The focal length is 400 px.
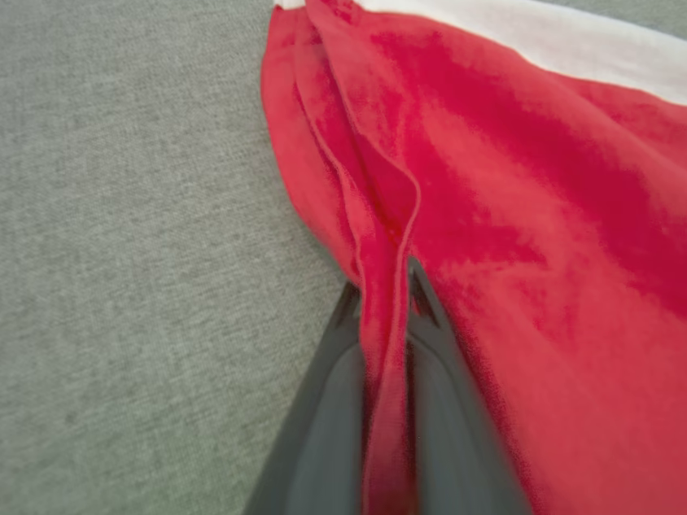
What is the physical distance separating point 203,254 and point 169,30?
0.306ft

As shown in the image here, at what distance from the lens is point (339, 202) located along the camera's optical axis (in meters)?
0.101

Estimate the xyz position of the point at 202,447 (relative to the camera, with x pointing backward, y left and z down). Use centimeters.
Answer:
(-8.6, 2.9, 4.0)

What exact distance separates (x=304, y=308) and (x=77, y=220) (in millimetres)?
64

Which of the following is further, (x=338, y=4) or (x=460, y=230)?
(x=338, y=4)

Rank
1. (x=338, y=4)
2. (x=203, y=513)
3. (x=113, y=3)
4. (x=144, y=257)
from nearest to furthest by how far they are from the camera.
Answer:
(x=203, y=513) < (x=144, y=257) < (x=338, y=4) < (x=113, y=3)

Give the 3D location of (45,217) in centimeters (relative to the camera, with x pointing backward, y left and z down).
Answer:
(-10.7, 7.7, -1.0)

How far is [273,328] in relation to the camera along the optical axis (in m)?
0.097

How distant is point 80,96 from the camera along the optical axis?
0.416ft

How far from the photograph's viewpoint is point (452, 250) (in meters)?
0.096

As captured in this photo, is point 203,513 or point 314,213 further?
point 314,213

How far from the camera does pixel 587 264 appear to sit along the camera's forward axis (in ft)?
0.312

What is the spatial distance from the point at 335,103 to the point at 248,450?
0.294 ft

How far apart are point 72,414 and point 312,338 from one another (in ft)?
0.174

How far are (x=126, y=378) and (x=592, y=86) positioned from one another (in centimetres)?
15.6

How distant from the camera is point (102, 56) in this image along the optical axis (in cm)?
13.6

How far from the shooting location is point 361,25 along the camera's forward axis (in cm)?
12.3

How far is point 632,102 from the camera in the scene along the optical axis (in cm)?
11.8

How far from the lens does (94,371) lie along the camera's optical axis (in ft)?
0.301

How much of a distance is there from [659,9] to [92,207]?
0.244 metres

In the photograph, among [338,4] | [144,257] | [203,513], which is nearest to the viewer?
[203,513]

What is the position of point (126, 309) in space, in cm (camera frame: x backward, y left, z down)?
(-9.8, 5.1, 1.2)
